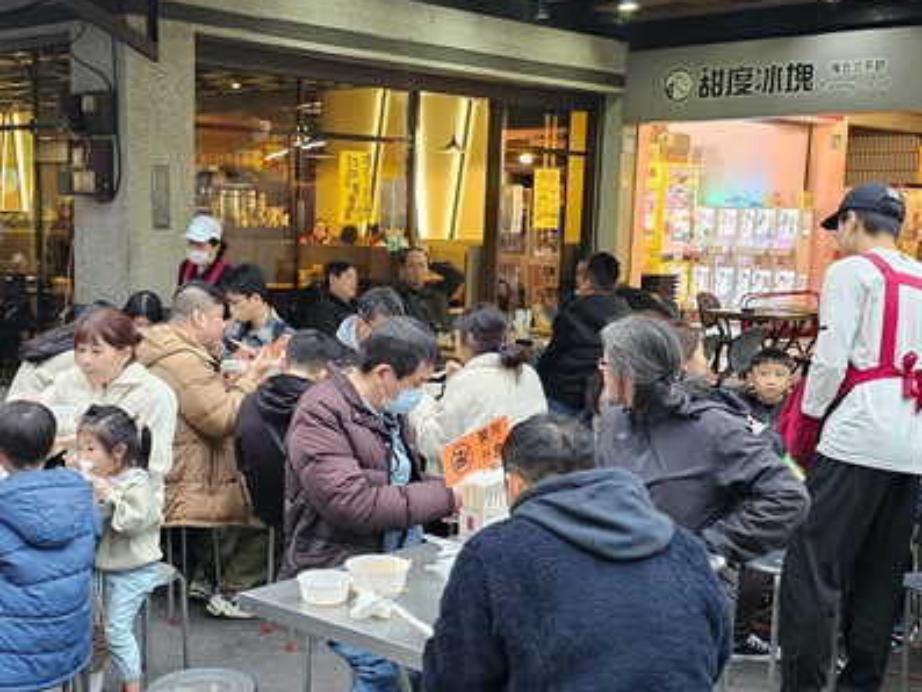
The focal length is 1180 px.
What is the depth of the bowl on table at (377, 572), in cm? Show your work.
Endpoints: (344, 567), (410, 567)
Physical size: about 21.2 cm
Size in the image = 410 - 344 = 66 px
Distance = focal length * physical size / size in the image = 1180 * 21.2 / 66 = 379.0 cm
